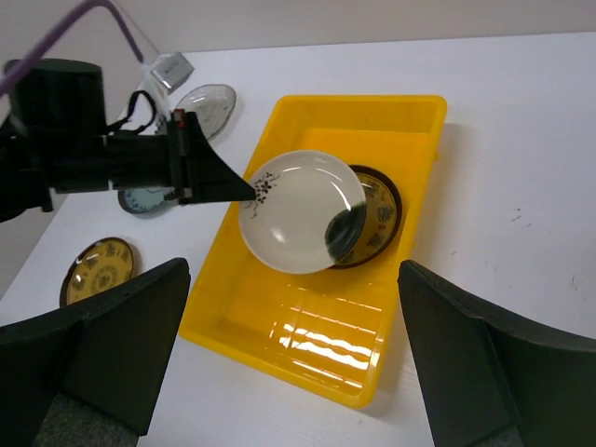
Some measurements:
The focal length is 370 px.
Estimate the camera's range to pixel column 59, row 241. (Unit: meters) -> Approx. 0.688 metres.
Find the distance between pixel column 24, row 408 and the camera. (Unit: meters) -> Approx. 0.065 metres.
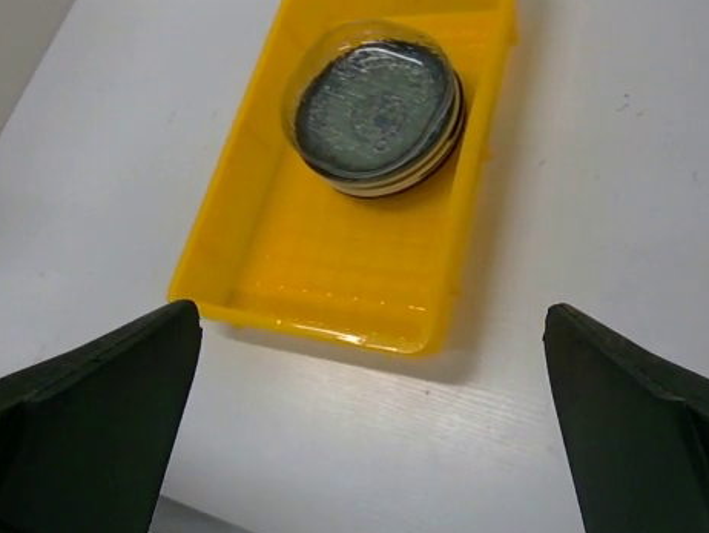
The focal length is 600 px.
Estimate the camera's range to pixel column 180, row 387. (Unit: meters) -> Approx. 0.140 metres.
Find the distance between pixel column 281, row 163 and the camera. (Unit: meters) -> Approx. 0.606 metres.
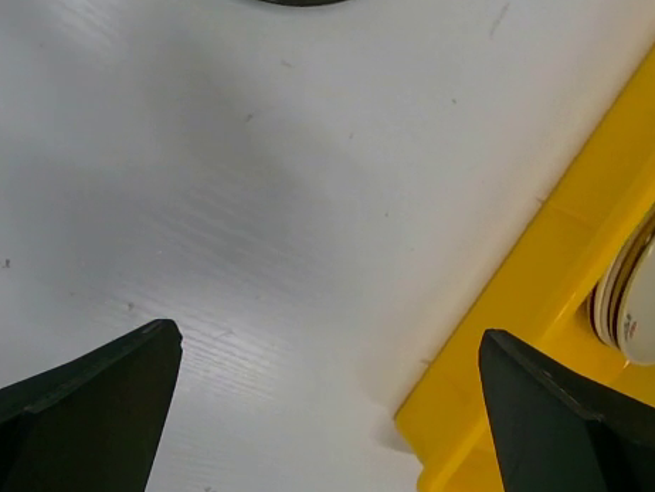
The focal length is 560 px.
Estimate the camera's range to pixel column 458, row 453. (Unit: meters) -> Approx. 0.302 metres.
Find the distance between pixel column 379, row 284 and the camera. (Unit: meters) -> Approx. 0.305 metres.
